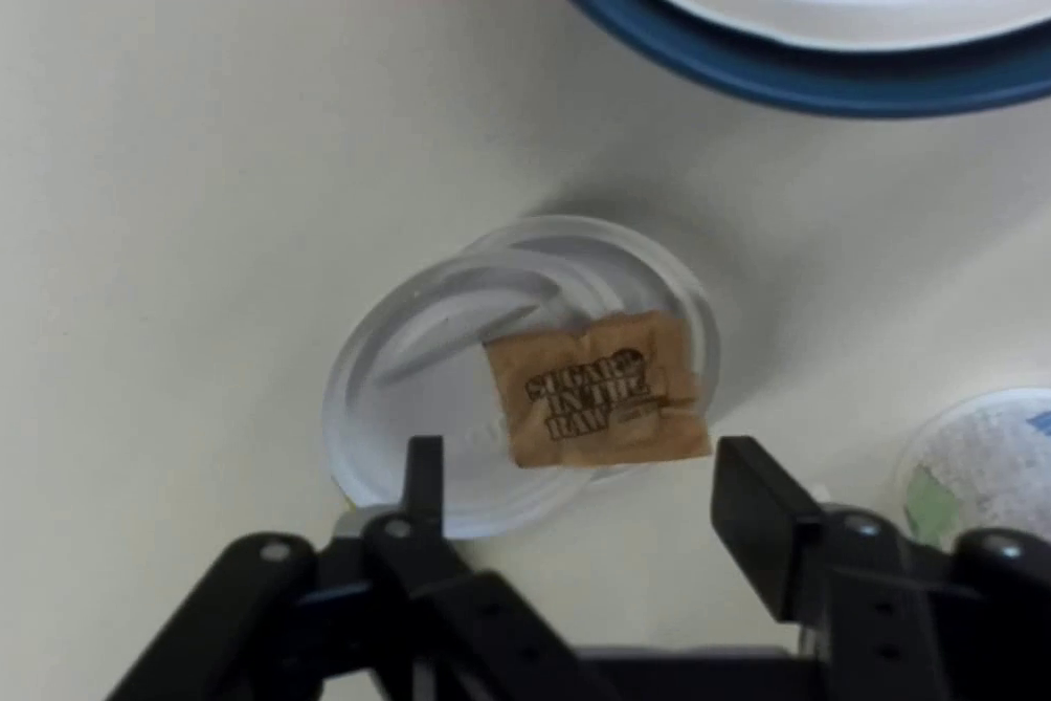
Question: For my lab report, what is the width of the brown sugar packet? In millimeters, please. No need to be exact.
Answer: Approximately 58 millimetres.

